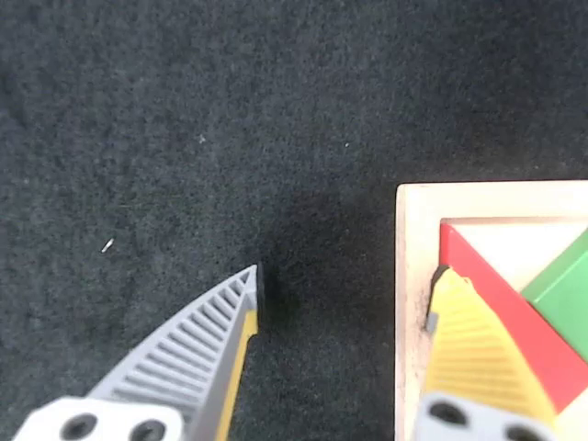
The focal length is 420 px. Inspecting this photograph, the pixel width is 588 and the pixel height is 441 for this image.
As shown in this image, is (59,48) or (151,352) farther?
(59,48)

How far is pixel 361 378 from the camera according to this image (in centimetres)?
13.0

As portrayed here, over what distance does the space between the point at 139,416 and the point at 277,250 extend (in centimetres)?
6.2

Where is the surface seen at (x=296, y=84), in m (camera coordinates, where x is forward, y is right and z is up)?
(0.118, 0.003, 0.037)

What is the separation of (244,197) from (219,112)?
25 millimetres

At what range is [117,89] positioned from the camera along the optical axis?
0.381ft

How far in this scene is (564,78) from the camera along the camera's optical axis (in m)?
0.121

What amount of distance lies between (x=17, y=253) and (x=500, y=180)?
142 millimetres

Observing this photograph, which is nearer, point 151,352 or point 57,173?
point 151,352

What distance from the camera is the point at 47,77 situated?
11.5 centimetres

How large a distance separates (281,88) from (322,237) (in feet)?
0.145

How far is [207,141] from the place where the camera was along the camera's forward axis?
4.68 inches

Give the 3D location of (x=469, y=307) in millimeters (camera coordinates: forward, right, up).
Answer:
(103, 45, -23)

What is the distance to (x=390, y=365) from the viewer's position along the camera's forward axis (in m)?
0.130

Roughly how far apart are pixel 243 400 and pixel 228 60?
101mm

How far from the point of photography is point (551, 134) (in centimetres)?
12.3

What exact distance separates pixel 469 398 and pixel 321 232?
5.9 centimetres

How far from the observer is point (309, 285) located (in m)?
0.126

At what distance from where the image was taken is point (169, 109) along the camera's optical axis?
4.62 inches

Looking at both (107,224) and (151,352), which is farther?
(107,224)

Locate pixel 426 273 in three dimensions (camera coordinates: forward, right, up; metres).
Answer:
(0.118, 0.040, -0.016)
